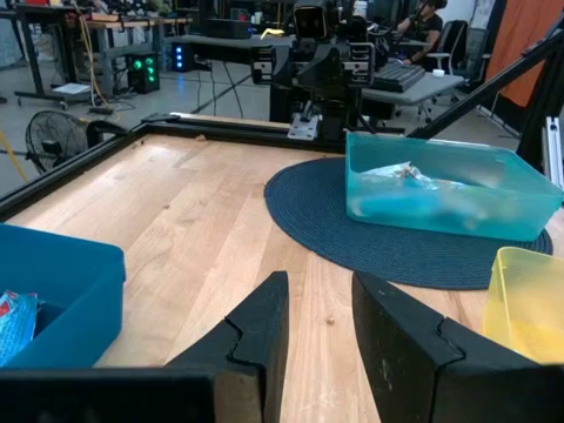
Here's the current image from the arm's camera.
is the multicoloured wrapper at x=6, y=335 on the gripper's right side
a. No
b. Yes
a

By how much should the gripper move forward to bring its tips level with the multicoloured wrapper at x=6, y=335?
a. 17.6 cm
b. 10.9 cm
b

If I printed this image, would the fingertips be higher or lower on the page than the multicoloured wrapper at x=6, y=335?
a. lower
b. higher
b

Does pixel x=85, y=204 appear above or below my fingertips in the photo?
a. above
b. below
a

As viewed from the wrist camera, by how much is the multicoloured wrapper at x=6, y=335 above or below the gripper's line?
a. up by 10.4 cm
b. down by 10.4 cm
b

